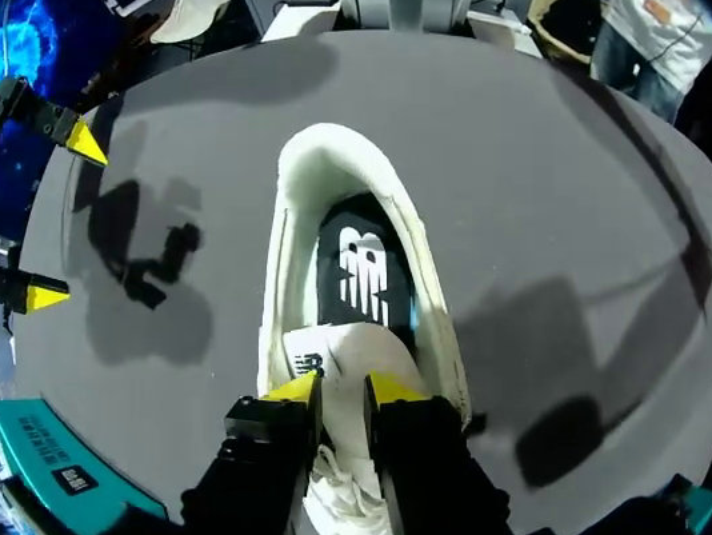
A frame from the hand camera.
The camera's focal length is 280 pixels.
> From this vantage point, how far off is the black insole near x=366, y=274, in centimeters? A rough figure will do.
17 centimeters.
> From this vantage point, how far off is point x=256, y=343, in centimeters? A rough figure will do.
21 centimeters.
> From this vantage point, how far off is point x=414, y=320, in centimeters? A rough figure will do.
16 centimeters.
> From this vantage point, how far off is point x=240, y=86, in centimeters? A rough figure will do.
27 centimeters.
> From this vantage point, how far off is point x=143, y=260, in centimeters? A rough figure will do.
24 centimeters.
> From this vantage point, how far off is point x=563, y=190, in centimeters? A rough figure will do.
21 centimeters.
